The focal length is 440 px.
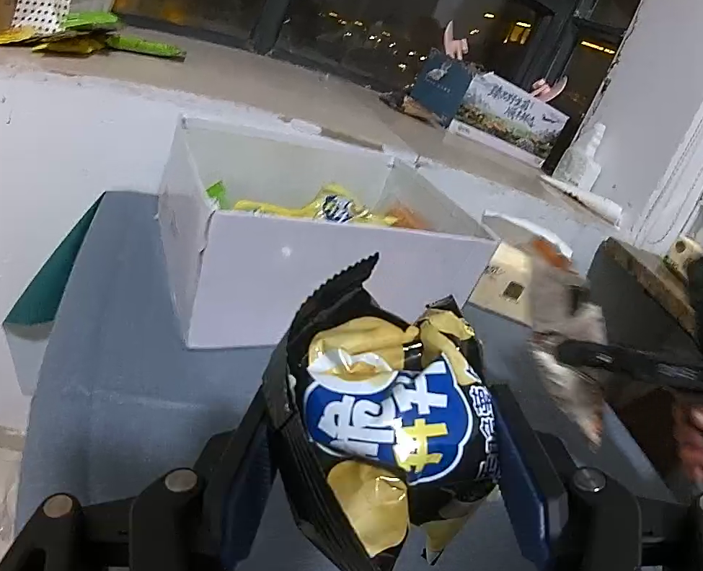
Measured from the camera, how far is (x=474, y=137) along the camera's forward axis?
91.1cm

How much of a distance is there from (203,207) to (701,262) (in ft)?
1.15

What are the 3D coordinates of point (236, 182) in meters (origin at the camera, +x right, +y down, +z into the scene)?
(-0.128, -0.113, 0.470)

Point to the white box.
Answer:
(332, 264)

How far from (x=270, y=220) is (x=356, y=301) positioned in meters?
0.18

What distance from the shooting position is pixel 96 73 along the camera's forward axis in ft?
1.32

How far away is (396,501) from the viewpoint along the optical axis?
0.09 m

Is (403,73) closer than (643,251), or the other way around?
(643,251)

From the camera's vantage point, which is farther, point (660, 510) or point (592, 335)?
point (592, 335)

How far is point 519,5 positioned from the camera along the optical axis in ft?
3.21

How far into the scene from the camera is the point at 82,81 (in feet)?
1.27

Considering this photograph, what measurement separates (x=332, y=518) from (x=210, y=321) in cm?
25.1

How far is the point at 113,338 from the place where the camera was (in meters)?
0.30

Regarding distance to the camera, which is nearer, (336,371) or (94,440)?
(336,371)

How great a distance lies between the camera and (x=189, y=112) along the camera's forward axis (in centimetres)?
44.9

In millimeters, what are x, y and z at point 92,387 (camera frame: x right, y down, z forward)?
(-176, 68, 257)

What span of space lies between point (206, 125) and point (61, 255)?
26.6 cm

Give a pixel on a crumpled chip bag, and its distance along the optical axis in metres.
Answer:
(388,414), 0.098 metres

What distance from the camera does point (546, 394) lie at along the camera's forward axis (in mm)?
447
